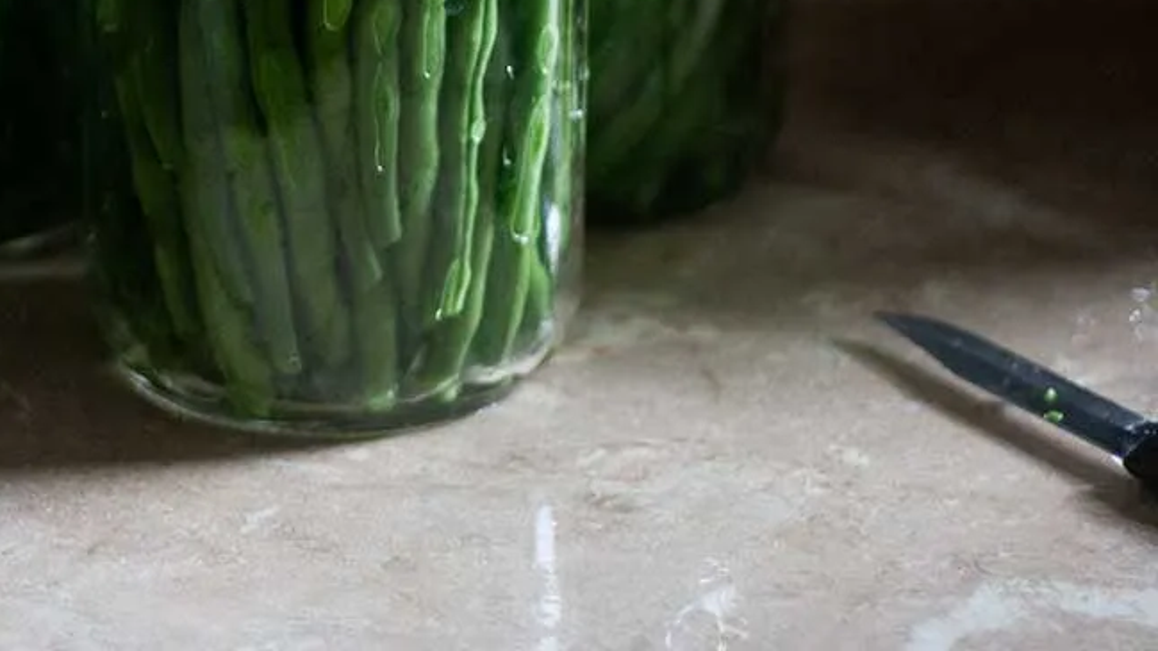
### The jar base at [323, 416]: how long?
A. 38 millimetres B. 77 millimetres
B

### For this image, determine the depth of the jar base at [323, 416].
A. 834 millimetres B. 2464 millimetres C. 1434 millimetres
A

